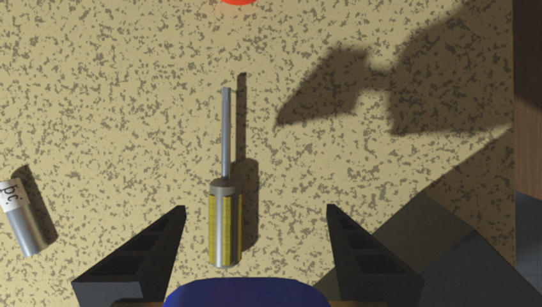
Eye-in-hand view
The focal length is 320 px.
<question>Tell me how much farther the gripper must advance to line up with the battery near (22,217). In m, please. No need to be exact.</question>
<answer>0.06 meters</answer>
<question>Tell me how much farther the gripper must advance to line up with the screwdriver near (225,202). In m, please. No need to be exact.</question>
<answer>0.04 meters</answer>
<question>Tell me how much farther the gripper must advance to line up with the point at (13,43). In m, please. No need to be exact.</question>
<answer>0.12 meters</answer>
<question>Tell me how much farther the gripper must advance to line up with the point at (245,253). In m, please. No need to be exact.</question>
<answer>0.05 meters</answer>
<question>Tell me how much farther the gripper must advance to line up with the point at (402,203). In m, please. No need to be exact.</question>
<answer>0.05 meters</answer>
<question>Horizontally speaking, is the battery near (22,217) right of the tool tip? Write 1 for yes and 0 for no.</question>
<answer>0</answer>
